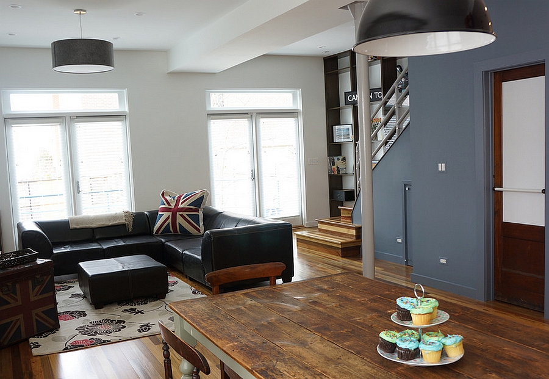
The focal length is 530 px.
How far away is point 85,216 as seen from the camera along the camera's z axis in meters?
6.88

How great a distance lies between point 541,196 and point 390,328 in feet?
8.92

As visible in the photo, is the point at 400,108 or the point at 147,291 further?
the point at 400,108

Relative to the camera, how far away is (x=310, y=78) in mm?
9422

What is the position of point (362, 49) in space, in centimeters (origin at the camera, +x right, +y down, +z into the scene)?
(32, -52, 196)

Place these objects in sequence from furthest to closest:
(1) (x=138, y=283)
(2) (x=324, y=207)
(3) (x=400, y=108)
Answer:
(2) (x=324, y=207) > (3) (x=400, y=108) > (1) (x=138, y=283)

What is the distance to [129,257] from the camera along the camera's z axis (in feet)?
18.7

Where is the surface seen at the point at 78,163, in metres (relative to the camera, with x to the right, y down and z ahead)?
(-2.89, -0.39, 7.84)

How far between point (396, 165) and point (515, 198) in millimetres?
2092

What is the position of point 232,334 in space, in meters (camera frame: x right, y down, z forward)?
(-0.16, 0.57, 2.08)

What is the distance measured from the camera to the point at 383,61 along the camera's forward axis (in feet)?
26.3

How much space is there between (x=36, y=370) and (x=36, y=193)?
456 cm

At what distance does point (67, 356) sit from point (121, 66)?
5150mm

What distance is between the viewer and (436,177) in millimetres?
4984

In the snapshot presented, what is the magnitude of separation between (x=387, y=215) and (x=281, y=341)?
4.81m

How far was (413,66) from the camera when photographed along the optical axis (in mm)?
5141

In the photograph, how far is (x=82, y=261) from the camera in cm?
615

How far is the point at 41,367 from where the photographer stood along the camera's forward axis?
3.63 m

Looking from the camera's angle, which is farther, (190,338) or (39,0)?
(39,0)

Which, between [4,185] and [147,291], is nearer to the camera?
[147,291]

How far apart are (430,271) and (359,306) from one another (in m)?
3.03

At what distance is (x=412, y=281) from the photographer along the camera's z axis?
5.41 m

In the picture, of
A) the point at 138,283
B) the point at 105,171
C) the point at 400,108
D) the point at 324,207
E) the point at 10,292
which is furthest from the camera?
the point at 324,207
